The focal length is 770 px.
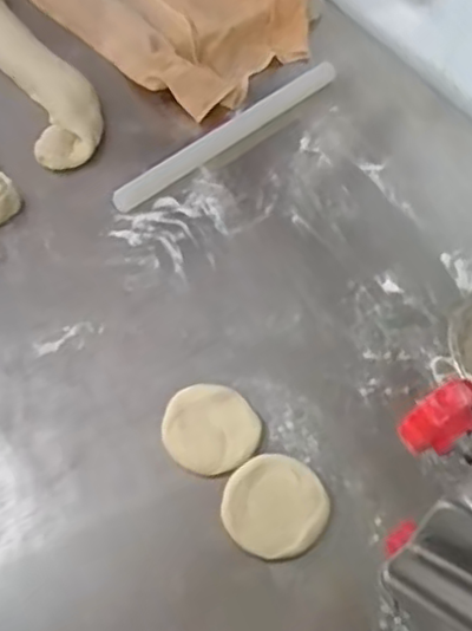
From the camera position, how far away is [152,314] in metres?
0.794

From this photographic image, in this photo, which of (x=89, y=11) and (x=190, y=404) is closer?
(x=190, y=404)

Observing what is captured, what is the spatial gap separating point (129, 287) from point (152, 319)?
0.047 m

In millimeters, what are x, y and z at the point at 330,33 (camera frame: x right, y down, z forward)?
(131, -387, 1031)

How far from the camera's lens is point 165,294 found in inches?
31.72

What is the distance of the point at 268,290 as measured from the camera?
80.7cm

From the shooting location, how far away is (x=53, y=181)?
887 mm

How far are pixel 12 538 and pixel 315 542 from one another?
0.847 ft

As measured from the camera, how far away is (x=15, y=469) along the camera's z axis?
28.12 inches

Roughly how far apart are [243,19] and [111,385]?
51.7 cm

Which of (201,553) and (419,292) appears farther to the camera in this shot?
(419,292)

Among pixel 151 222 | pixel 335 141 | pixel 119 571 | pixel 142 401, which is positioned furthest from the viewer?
pixel 335 141

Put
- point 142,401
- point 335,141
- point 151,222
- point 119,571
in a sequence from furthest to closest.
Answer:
1. point 335,141
2. point 151,222
3. point 142,401
4. point 119,571

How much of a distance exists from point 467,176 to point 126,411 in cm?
46.2

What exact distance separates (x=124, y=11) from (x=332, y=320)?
50.1cm

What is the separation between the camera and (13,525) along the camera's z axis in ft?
2.257

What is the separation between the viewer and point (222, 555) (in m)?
0.666

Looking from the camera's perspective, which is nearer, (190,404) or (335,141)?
(190,404)

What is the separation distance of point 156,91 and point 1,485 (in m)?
0.490

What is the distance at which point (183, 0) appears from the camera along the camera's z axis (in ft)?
3.236

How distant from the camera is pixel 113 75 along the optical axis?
960 mm

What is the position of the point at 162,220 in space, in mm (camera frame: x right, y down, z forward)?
(-82, -105, 845)

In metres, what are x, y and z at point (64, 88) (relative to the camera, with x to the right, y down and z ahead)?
(-0.208, -0.275, 0.905)
